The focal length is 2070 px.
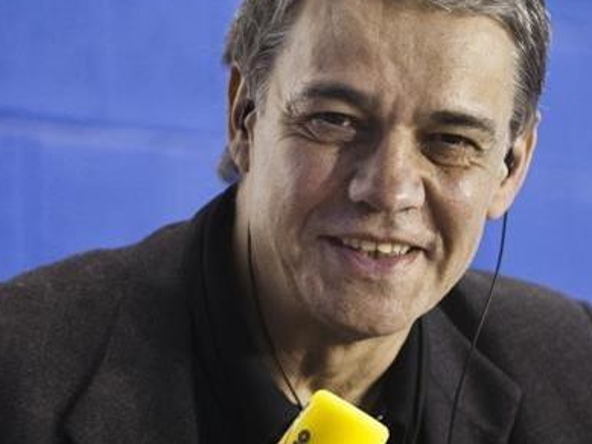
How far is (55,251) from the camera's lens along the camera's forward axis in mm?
2447

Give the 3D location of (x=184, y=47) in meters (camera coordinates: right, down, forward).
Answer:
(-0.14, -0.22, 2.66)

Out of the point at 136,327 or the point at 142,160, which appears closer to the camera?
the point at 136,327

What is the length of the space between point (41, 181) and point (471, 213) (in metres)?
0.80

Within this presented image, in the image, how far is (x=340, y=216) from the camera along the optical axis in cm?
174

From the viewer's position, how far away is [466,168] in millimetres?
1767

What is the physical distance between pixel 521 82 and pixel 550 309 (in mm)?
342

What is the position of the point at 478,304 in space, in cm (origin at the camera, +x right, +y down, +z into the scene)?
(18, 8, 203)

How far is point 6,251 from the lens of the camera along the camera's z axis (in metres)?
2.38

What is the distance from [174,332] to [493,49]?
376 mm

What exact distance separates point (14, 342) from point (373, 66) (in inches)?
15.3

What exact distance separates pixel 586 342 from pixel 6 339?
61 cm

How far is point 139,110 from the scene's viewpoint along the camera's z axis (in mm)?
2588

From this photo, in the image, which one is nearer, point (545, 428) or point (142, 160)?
point (545, 428)

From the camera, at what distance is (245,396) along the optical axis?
1.81 meters

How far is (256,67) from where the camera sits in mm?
1818

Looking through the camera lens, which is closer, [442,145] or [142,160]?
[442,145]

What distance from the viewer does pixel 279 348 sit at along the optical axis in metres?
1.86

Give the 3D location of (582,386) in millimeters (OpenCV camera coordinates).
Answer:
(280, 162, 2015)

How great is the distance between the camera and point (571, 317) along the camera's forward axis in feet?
6.84

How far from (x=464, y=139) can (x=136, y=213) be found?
887 mm
